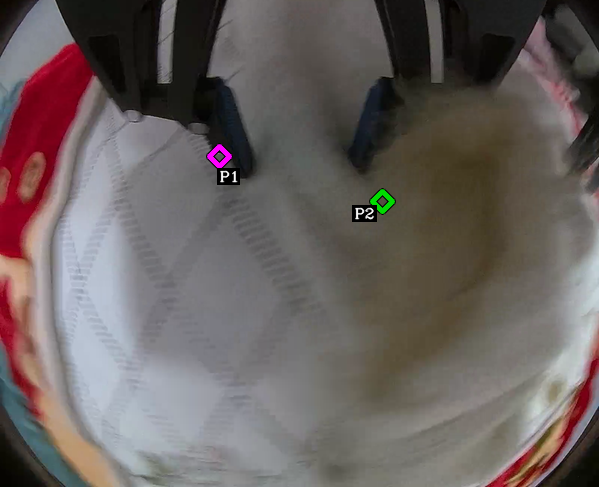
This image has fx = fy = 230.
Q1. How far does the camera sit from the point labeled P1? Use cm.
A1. 11.1

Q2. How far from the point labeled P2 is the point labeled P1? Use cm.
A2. 8.6

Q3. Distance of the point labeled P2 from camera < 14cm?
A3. Yes.

